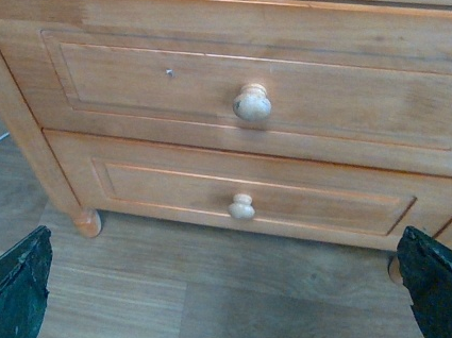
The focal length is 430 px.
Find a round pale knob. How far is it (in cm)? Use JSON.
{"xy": [250, 104], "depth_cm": 27.4}
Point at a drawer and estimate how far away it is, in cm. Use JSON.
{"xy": [302, 200], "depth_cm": 39.1}
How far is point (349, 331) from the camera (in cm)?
49.7
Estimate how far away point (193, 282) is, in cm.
54.5
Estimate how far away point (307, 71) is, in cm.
26.6
